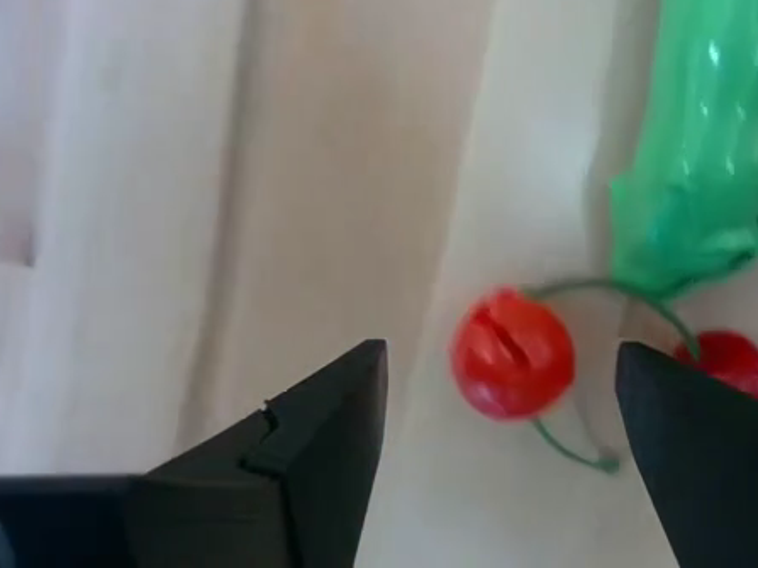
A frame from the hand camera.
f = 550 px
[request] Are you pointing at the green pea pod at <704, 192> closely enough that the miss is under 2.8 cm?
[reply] No.
